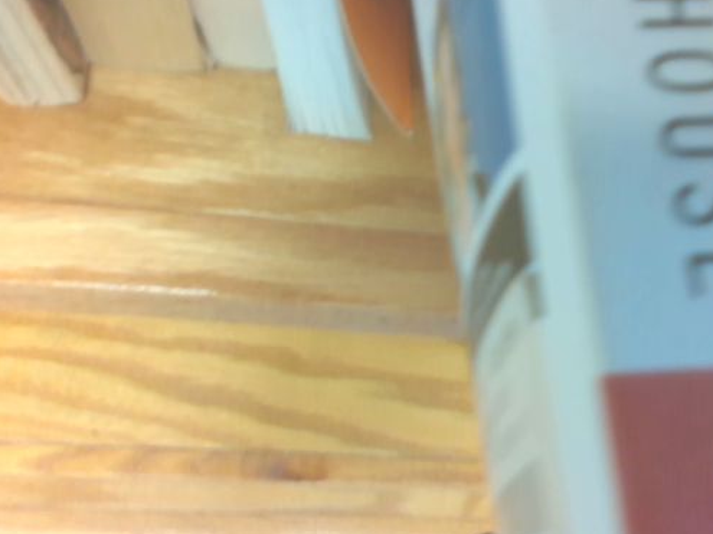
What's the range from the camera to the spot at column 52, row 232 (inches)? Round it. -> approximately 7 inches
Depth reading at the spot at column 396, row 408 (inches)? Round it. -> approximately 21 inches
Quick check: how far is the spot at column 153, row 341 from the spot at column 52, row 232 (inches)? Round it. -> approximately 13 inches
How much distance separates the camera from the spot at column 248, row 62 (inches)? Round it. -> approximately 8 inches
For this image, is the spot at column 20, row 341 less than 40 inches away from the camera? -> yes
